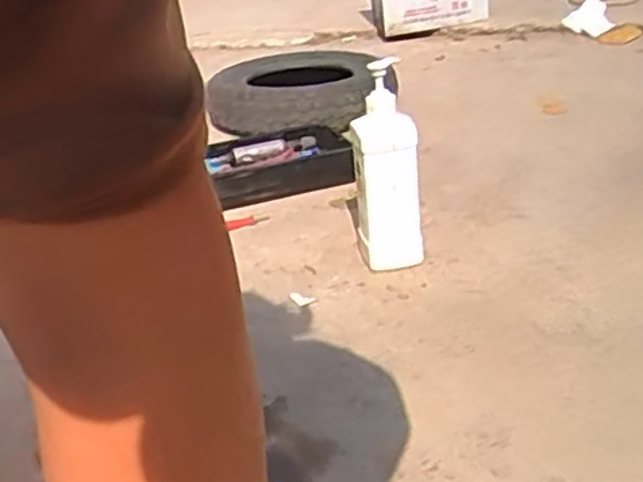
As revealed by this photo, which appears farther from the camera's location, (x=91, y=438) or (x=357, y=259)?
(x=357, y=259)

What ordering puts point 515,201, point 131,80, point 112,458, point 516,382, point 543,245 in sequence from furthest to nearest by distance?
point 515,201
point 543,245
point 516,382
point 112,458
point 131,80

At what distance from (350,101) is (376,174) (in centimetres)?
63.2

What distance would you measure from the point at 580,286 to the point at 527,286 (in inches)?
2.78

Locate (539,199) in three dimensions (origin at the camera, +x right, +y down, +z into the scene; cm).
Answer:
(36.5, -7.0, 136.2)

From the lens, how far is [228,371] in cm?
28.3

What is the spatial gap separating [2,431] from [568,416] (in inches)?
24.70

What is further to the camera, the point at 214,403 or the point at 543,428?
the point at 543,428

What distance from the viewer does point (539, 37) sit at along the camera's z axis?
2.14 m

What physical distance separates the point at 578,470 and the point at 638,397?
145 mm

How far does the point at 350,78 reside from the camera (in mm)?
1785

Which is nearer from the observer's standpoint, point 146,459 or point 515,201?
point 146,459

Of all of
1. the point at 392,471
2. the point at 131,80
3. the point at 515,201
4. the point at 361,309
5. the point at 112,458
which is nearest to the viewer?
the point at 131,80

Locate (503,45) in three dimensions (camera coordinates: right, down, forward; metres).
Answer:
(0.479, -0.517, 2.135)

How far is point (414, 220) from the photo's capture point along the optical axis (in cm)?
113.4

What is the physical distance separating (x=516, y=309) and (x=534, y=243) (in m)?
0.21

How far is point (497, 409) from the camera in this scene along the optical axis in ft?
2.81

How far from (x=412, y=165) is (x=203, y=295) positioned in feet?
2.72

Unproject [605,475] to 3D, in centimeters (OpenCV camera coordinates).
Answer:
(25.5, 21.0, 73.8)

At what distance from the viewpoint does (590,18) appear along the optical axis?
2.07 meters

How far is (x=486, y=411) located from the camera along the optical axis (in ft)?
2.82

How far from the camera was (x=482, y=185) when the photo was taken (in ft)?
4.91

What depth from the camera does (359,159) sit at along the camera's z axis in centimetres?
110.7
